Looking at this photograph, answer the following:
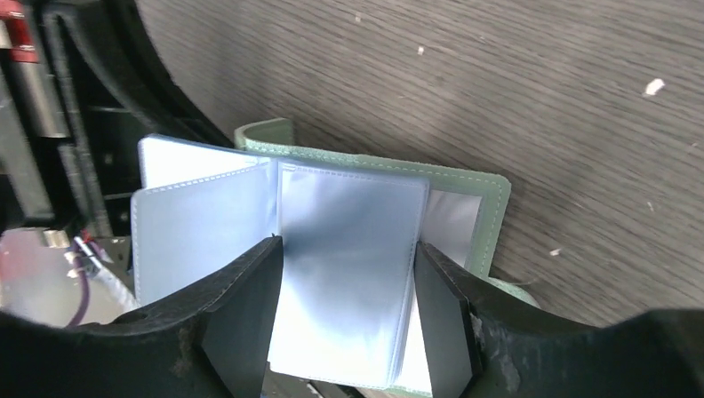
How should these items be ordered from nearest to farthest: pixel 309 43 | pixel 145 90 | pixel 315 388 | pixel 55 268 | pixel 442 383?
pixel 442 383 < pixel 145 90 < pixel 309 43 < pixel 315 388 < pixel 55 268

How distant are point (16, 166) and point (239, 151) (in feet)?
0.275

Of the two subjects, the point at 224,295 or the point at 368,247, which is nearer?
the point at 224,295

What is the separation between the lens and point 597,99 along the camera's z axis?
126 millimetres

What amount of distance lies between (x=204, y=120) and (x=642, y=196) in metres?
0.185

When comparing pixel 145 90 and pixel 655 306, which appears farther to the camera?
pixel 145 90

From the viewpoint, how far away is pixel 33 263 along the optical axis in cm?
49.4

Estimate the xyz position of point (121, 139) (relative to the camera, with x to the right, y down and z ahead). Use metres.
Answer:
(-0.100, -0.026, 0.165)

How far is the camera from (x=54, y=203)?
0.520 ft

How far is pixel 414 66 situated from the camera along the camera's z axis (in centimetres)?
16.0

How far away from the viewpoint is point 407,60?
16.1cm

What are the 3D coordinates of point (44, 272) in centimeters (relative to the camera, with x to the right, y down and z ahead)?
(-38.7, 9.2, 47.6)

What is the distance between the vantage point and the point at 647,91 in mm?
119

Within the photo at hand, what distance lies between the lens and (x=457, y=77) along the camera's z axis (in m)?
0.151

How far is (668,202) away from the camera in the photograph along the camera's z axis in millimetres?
121

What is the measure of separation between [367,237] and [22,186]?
0.139 m

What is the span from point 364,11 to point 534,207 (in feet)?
0.357

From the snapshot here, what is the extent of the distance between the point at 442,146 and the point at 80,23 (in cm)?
14.0

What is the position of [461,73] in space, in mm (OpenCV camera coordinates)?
(43, -49, 150)

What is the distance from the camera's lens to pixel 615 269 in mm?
132

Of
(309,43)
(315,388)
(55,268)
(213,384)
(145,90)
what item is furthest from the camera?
(55,268)

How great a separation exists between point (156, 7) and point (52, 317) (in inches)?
17.70

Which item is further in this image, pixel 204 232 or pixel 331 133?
pixel 331 133
